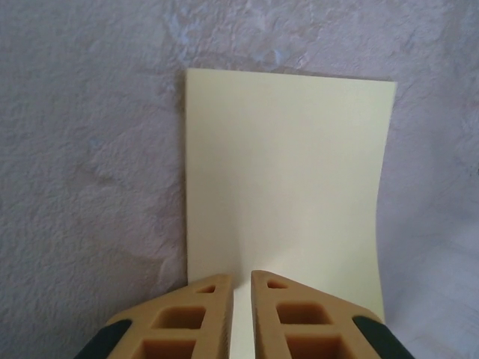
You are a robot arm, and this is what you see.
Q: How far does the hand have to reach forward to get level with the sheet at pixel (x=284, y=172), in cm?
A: 2
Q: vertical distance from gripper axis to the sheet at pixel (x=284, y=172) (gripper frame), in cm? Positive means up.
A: 3
